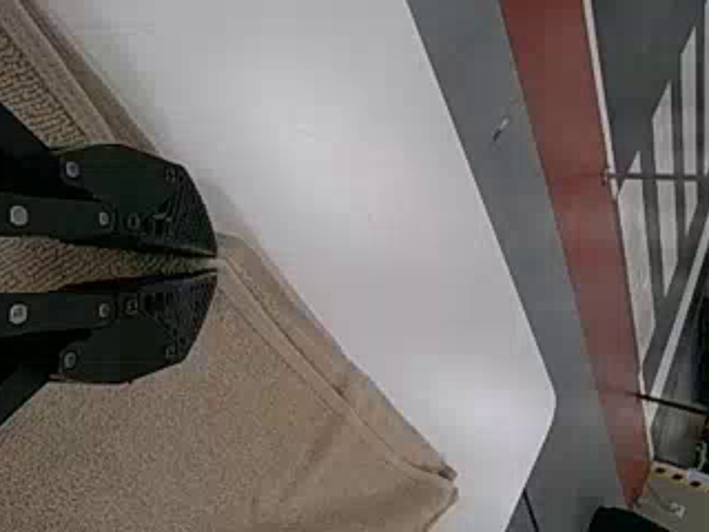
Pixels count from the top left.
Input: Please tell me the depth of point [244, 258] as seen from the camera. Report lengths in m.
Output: About 0.261 m.
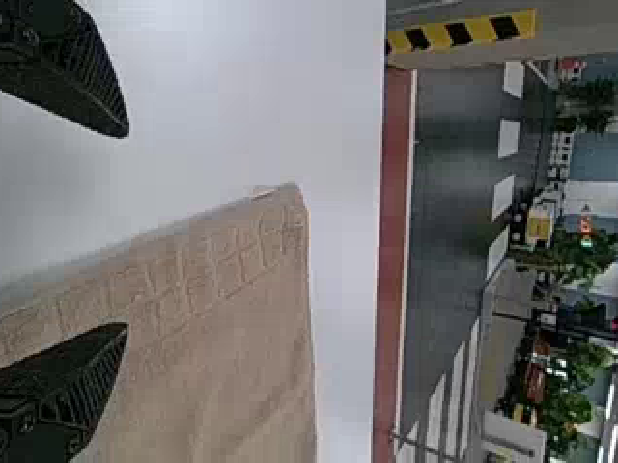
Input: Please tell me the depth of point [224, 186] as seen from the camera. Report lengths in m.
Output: About 0.346 m.
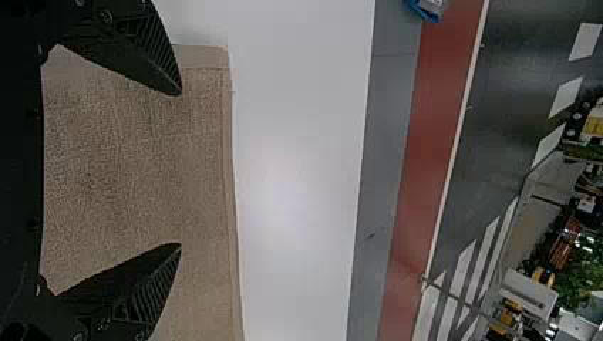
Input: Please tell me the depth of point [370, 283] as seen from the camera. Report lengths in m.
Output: About 2.482 m.
